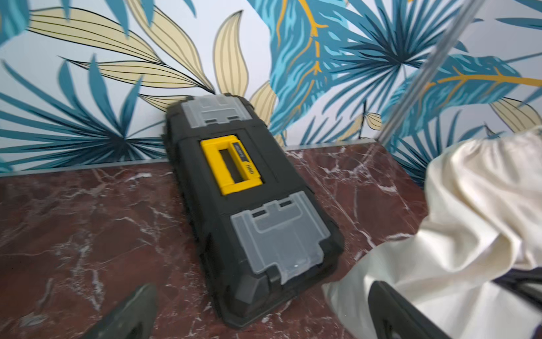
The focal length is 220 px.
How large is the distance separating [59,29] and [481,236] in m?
0.60

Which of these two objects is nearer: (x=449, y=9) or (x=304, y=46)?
(x=304, y=46)

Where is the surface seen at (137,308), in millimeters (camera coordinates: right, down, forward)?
(-49, 47, 80)

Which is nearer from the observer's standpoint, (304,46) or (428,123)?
(304,46)

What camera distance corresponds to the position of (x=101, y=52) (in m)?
0.40

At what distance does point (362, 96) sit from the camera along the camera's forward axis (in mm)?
737

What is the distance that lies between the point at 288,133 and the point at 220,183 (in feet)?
1.39

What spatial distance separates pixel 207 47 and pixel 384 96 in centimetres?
61.1

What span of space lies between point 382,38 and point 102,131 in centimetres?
74.4

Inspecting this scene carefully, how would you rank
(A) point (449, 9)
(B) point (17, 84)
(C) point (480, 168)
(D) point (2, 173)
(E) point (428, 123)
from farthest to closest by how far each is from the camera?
(E) point (428, 123)
(A) point (449, 9)
(D) point (2, 173)
(B) point (17, 84)
(C) point (480, 168)

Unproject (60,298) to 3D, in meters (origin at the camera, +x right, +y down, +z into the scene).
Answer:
(-0.346, 0.198, 0.353)

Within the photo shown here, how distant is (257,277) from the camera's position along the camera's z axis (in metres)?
0.28

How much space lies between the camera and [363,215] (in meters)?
0.63

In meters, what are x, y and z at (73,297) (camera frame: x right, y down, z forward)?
(-0.328, 0.199, 0.358)

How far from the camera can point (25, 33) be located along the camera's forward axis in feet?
1.12

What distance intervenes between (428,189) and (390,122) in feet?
2.51

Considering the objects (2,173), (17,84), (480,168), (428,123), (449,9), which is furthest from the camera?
(428,123)

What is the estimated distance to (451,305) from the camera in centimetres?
19.9

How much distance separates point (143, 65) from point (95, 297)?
0.41m

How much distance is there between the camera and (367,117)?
0.83 m

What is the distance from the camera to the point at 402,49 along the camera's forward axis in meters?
0.66

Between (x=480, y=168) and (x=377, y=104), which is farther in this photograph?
(x=377, y=104)

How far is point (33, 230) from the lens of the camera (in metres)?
0.41
